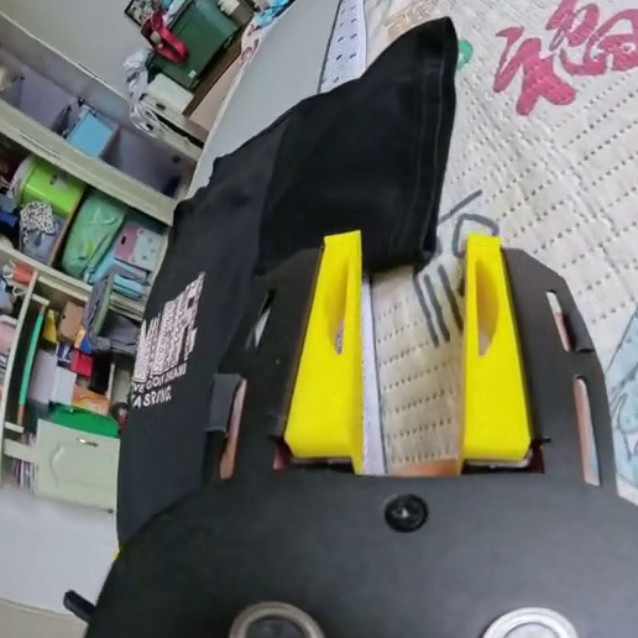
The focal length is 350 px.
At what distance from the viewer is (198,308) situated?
1.339ft

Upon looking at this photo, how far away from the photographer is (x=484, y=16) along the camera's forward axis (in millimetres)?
199

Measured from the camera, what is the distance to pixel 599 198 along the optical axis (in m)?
0.118

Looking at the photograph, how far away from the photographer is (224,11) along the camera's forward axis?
4.593ft

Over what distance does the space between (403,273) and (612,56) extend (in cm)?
18.7

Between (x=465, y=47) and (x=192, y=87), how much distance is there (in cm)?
209.0

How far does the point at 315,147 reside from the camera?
11.84 inches

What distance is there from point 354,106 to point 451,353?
24.1 cm

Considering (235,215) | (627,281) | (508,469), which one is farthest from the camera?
(235,215)

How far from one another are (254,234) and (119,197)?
2.324 meters

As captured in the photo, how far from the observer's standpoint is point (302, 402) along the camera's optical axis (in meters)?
0.075

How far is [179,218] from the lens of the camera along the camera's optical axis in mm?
665

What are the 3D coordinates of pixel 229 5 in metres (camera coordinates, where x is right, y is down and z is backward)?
(-0.603, -1.590, -1.379)

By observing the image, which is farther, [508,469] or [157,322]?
[157,322]

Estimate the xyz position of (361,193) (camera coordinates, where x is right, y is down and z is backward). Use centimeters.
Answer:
(2.8, -8.6, -23.1)

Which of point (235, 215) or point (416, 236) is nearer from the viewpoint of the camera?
point (416, 236)

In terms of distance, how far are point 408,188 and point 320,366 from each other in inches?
6.30

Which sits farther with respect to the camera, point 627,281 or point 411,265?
point 411,265

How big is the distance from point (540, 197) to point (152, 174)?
3.132m

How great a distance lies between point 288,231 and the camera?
0.281 metres

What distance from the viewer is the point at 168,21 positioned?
53.17 inches

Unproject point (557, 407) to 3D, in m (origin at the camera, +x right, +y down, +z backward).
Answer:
(0.046, 0.020, -0.059)

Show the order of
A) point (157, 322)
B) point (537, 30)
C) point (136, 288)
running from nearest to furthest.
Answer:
point (537, 30), point (157, 322), point (136, 288)
